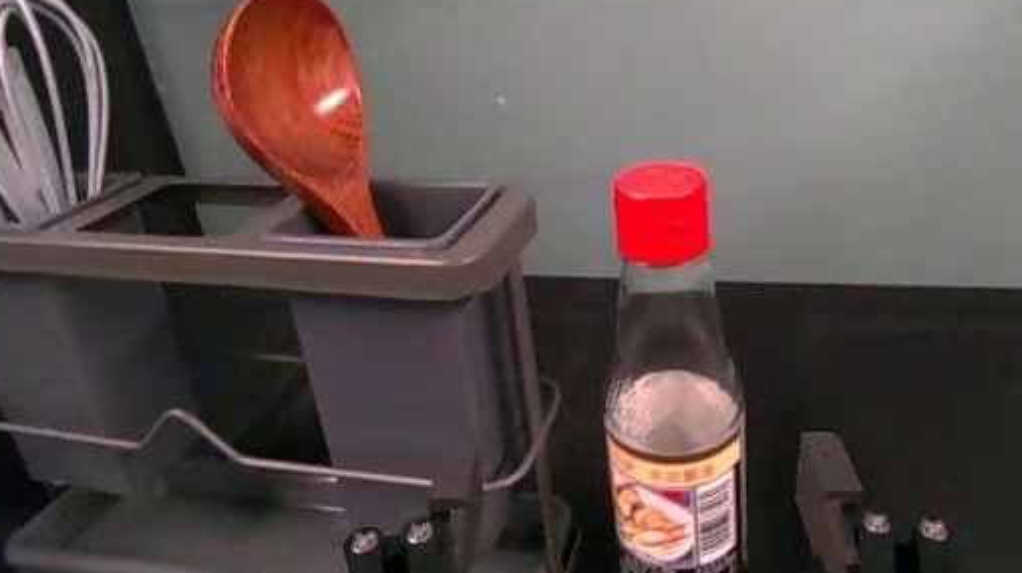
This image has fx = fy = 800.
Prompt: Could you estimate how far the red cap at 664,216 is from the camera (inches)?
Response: Looks like 9.1 inches.

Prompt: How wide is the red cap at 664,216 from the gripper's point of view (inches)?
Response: Looks like 1.1 inches.

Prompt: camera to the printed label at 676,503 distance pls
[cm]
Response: It's roughly 25.1 centimetres from the lens.

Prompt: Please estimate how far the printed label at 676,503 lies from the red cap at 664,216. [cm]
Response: Estimated: 9.5 centimetres.

